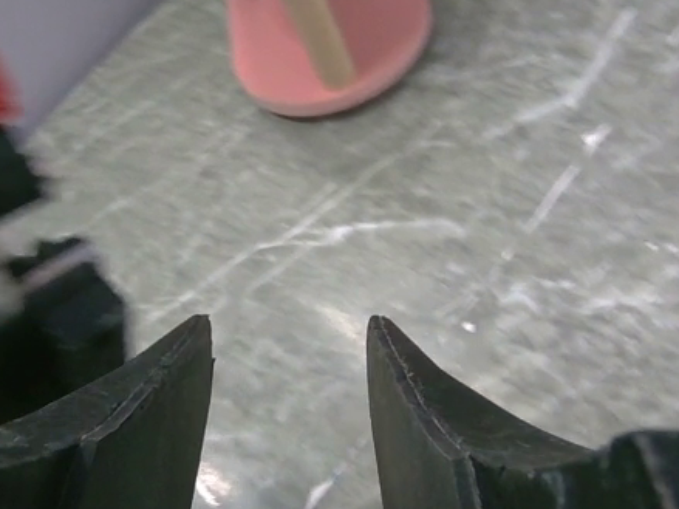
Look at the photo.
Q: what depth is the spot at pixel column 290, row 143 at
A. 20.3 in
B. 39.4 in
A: A
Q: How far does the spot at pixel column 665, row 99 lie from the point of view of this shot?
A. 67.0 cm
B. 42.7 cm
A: B
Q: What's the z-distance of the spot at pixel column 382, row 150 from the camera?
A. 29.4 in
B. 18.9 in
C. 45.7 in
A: B
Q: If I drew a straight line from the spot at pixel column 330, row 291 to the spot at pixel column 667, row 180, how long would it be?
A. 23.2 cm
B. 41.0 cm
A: A
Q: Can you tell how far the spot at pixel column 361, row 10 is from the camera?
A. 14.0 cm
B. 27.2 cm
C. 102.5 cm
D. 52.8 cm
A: D
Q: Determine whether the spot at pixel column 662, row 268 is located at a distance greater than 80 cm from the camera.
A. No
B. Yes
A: A
